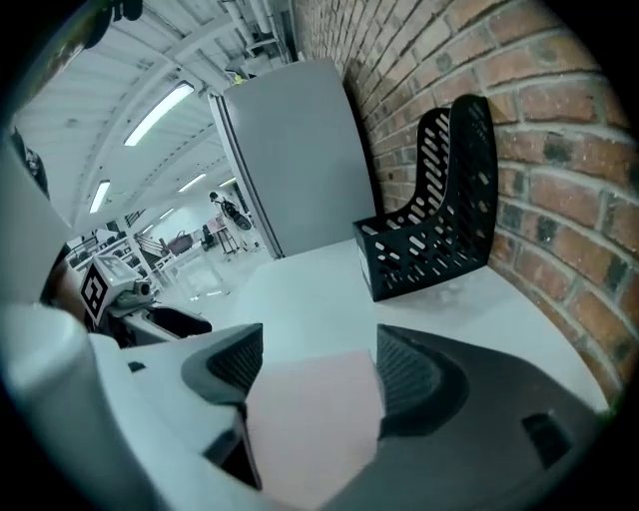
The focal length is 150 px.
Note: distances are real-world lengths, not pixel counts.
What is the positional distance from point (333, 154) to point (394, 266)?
538 millimetres

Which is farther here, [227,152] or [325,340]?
[227,152]

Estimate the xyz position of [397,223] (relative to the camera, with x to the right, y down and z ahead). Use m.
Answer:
(0.151, -0.059, 0.265)

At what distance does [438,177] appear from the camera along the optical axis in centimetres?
21.8

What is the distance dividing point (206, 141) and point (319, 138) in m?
3.554

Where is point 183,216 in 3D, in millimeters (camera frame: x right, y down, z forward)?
(-4724, -1325, 4140)

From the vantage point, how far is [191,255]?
5.535ft

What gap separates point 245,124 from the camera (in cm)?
46.5

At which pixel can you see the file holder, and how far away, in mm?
(434, 215), 177 mm

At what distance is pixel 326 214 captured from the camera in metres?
0.657

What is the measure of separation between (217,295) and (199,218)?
145.03 inches

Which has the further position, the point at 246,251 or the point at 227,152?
the point at 246,251

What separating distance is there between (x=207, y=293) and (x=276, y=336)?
302.4 cm

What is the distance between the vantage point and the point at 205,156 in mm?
2942

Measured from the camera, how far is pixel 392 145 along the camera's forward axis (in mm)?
425

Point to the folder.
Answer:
(310, 424)

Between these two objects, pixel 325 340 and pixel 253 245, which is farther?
pixel 253 245

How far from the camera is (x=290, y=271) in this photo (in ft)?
1.460

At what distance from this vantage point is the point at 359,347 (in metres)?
0.190
